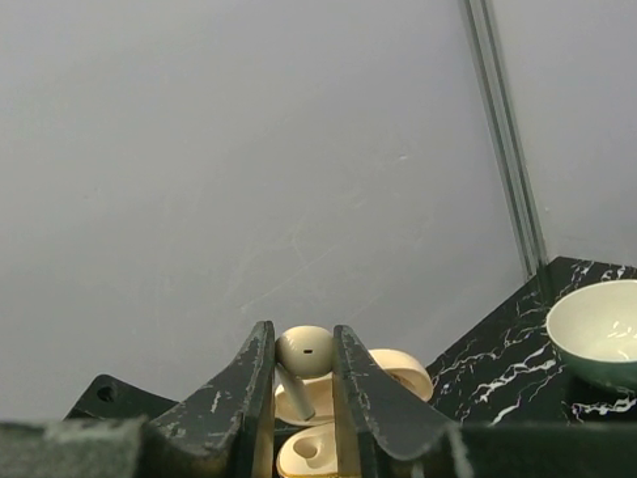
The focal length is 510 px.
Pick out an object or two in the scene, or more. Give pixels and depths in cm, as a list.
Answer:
- case (313, 451): 15.9 cm

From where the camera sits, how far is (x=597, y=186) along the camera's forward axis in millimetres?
749

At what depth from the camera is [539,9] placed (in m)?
0.689

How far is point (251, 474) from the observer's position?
0.073 m

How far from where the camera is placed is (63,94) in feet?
1.641

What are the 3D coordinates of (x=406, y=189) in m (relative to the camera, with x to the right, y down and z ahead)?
(0.123, -0.069, 0.729)

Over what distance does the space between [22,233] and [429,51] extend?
55.9 cm

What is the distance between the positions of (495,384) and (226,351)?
1.128ft

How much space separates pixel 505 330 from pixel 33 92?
658mm

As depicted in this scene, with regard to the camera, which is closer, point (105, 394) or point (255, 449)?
point (255, 449)

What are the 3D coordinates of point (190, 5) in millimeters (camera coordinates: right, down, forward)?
(-137, -247, 555)

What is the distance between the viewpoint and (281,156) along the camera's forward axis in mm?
626

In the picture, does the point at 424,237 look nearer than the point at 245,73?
No

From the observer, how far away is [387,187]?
713mm

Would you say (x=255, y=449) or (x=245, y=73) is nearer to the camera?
(x=255, y=449)

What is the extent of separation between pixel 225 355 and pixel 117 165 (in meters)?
0.251

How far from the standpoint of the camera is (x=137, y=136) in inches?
21.25

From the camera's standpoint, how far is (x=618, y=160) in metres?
0.704
